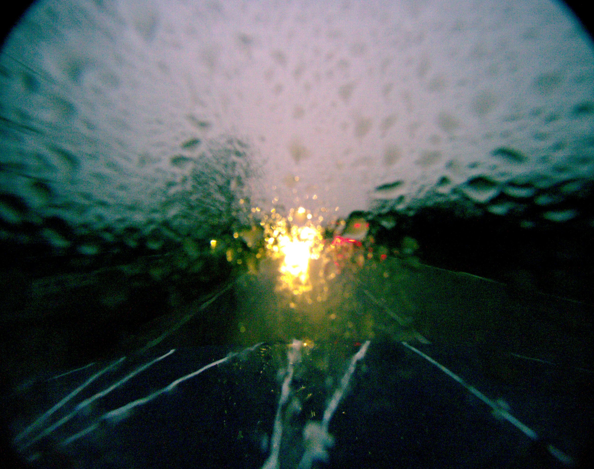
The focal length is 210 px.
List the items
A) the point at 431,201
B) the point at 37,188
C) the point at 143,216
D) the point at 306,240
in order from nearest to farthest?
1. the point at 37,188
2. the point at 143,216
3. the point at 431,201
4. the point at 306,240

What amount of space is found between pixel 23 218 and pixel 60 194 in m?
2.21

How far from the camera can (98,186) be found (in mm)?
6898

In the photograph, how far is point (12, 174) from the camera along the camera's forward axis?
4.92 meters

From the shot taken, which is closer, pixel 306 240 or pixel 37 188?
pixel 37 188

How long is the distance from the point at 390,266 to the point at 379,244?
45.1 feet

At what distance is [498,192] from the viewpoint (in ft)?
36.7

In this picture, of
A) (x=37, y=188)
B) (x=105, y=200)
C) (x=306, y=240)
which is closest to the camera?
(x=37, y=188)

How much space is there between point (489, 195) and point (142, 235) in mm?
18947

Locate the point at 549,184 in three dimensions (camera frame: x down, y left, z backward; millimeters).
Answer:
(-2414, -11648, -9666)

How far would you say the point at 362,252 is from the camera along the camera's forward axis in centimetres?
1735

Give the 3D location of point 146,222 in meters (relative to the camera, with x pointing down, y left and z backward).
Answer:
(-0.69, 7.23, -9.92)

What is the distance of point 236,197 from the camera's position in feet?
56.3

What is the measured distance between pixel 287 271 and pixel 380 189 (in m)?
22.7

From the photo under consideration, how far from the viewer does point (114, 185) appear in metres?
7.48

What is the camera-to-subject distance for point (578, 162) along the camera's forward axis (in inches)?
319

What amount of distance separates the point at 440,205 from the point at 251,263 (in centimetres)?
1435

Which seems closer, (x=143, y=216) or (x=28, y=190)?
(x=28, y=190)

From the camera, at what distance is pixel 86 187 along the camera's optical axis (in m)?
6.37

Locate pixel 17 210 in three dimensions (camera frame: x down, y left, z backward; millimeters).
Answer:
(-598, 6347, -4717)

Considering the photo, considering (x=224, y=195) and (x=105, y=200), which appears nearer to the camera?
(x=105, y=200)

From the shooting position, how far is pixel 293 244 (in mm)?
24602

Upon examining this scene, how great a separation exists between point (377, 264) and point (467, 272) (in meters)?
3.58
